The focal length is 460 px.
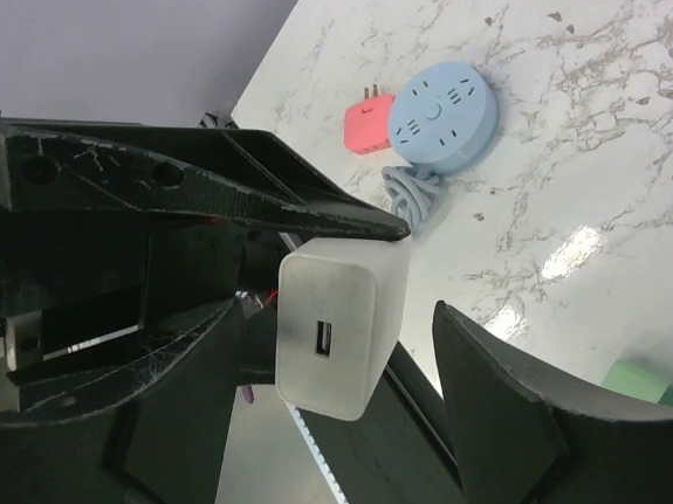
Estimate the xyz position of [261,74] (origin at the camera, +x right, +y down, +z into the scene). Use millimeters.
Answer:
(-107, -255, 655)

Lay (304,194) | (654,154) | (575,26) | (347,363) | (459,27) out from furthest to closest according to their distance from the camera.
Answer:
(459,27)
(575,26)
(654,154)
(304,194)
(347,363)

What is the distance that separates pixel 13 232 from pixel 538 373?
0.478ft

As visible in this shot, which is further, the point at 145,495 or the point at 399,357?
the point at 399,357

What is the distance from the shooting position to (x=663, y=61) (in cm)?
33.3

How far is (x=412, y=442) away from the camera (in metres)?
0.417

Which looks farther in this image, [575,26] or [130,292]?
[575,26]

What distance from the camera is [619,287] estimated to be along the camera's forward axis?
0.331 m

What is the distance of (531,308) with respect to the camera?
0.369 metres

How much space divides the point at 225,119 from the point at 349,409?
67.3cm

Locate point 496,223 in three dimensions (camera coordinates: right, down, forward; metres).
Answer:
(0.140, -0.025, 0.398)

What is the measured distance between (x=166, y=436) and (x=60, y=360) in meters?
0.098

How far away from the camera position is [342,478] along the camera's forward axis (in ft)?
1.507

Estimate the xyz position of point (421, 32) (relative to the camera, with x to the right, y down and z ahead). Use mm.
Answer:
(90, -233, 480)

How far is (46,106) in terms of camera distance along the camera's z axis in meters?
0.609

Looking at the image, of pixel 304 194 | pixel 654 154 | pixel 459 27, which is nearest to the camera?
pixel 304 194

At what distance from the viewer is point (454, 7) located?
45.8 cm

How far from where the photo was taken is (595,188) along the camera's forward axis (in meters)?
0.351

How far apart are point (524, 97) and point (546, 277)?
160 mm

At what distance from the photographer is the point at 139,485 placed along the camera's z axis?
0.246ft

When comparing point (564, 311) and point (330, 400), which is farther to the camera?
point (564, 311)

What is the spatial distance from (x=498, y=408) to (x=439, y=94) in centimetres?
38.1

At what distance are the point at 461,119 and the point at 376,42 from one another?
0.184 m
